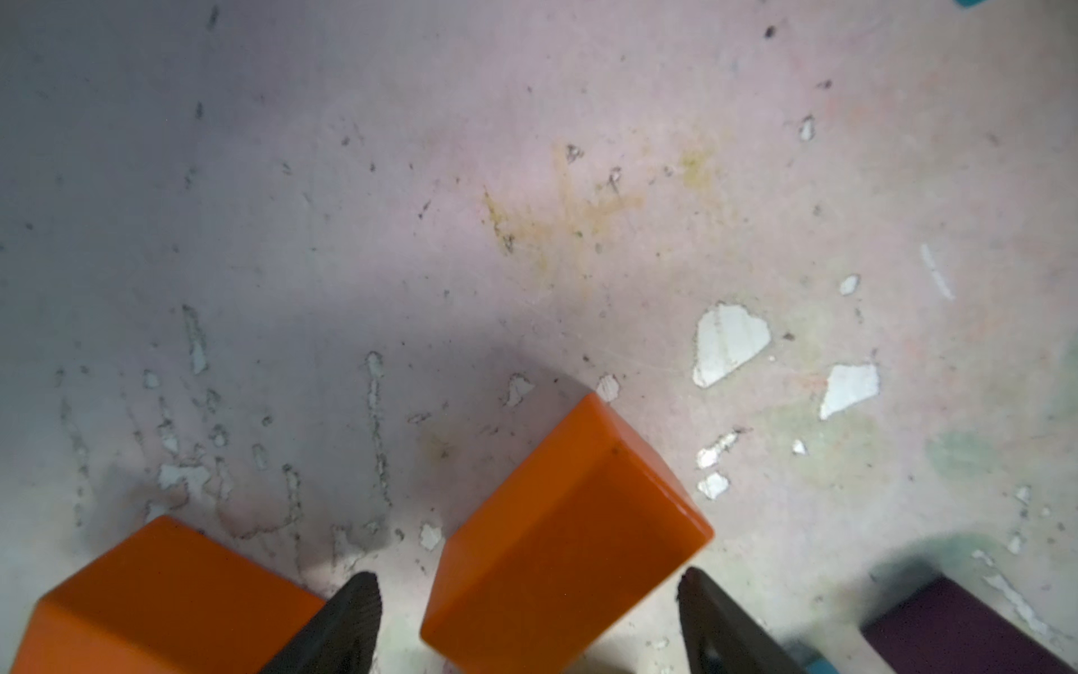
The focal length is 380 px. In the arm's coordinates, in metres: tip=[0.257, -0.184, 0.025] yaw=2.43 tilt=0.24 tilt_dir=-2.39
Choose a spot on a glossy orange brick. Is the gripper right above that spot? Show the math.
Glossy orange brick: at (561, 526)
Going straight down, the gripper lands at: (530, 568)
Error right in the picture ≈ 0.006 m
Error up in the picture ≈ 0.024 m
Picture right, in the arm's axes = (cos(yaw), sin(yaw)) = (cos(2.43), sin(2.43)) = (-0.757, 0.653)
Picture up, in the arm's axes = (-sin(yaw), cos(yaw)) = (-0.653, -0.757)
Move = error right * picture right + error up * picture up = 0.006 * (-0.757, 0.653) + 0.024 * (-0.653, -0.757) = (-0.020, -0.014) m
Goal = tip + move = (0.257, -0.184) + (-0.020, -0.014) = (0.237, -0.198) m
Length of the move = sqrt((-0.020)^2 + (-0.014)^2) = 0.024 m
Lined up (within 0.02 m)? 0.024 >= 0.02, so no
